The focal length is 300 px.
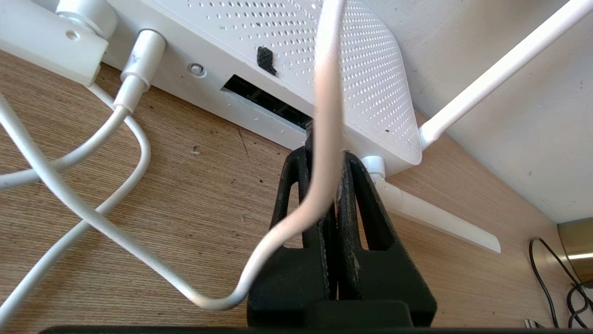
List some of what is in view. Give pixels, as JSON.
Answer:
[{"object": "thin white adapter cord", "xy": [324, 93]}]

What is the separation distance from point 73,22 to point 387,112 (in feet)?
0.501

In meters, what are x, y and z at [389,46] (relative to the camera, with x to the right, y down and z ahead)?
(0.067, -0.090, 0.217)

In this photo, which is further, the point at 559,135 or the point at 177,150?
the point at 559,135

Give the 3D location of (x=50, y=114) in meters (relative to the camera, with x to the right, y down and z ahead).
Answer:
(-0.084, -0.019, 0.102)

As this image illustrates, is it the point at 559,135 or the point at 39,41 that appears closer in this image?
the point at 39,41

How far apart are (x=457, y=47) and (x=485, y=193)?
0.192 metres

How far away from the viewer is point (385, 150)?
0.542 feet

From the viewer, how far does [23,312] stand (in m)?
0.082

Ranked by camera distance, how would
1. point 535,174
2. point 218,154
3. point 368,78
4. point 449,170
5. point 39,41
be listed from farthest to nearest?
point 535,174 > point 449,170 > point 368,78 > point 218,154 > point 39,41

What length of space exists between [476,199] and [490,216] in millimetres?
32

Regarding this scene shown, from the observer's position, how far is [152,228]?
0.362ft

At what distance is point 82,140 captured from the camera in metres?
0.106

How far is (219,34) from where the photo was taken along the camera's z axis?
0.112m

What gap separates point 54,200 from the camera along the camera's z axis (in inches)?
3.72

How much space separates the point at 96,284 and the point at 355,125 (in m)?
0.124

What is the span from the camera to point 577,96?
0.989ft

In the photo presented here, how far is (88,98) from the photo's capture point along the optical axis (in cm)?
11.0
